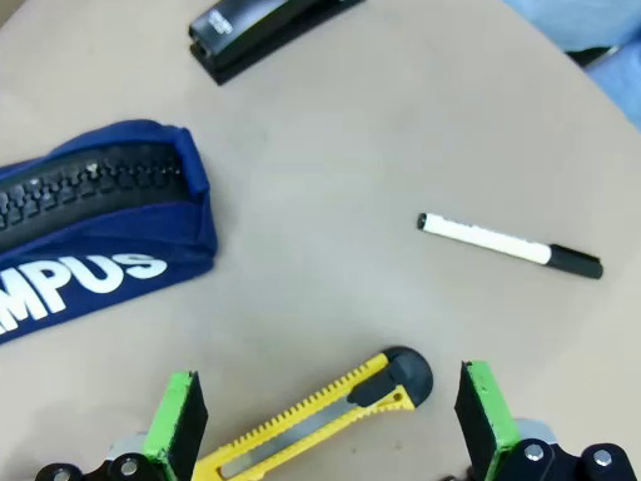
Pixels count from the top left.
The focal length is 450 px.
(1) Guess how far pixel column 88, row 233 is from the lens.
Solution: 16.2 centimeters
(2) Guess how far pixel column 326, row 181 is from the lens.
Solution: 25.8 centimeters
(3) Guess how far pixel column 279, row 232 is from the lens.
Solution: 24.9 centimeters
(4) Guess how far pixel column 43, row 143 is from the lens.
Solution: 23.6 centimeters
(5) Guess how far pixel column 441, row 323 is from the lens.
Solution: 25.6 centimeters
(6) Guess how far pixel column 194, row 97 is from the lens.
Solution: 25.3 centimeters
